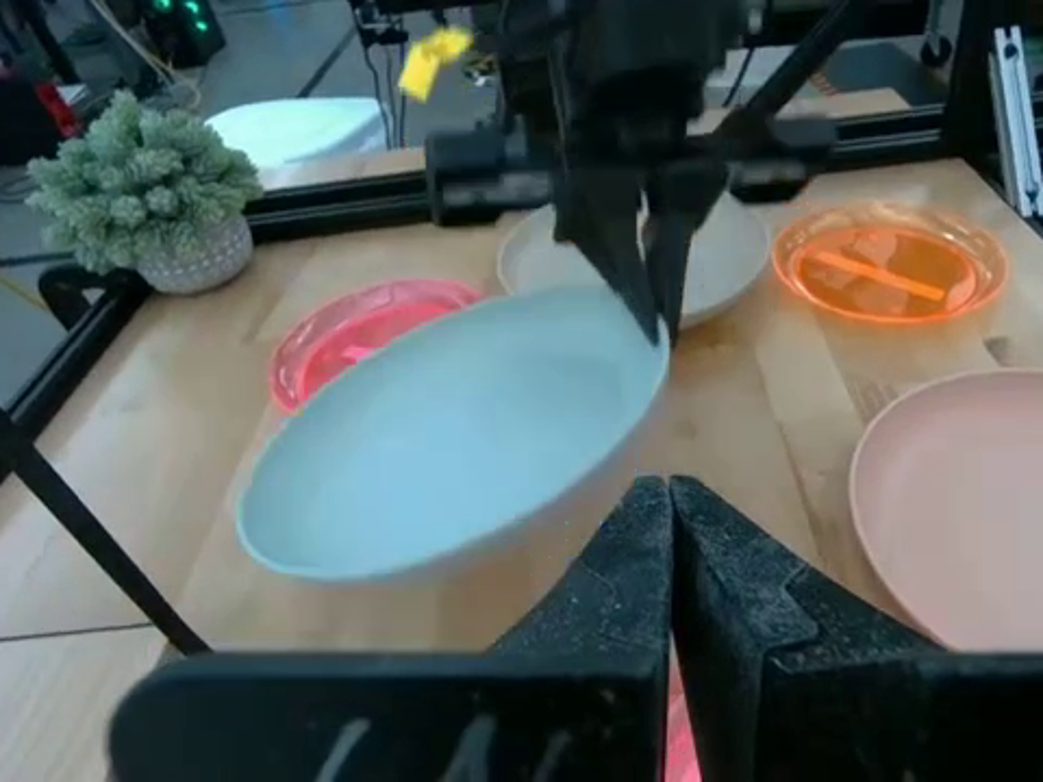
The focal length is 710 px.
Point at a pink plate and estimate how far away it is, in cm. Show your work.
Position in the image: (370, 316)
Edge pixels: (269, 382), (438, 280)
Span in the image = sqrt((438 - 269)^2 + (382 - 280)^2) = 197 px
Actual span ≈ 14.2 cm
Depth = focal length * actual span / span in the image = 710 * 14.2 / 197 = 51.2 cm
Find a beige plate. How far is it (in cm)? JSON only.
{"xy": [539, 263], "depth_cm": 53.4}
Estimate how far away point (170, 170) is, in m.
0.509
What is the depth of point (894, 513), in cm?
33.9
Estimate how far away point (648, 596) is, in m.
0.069
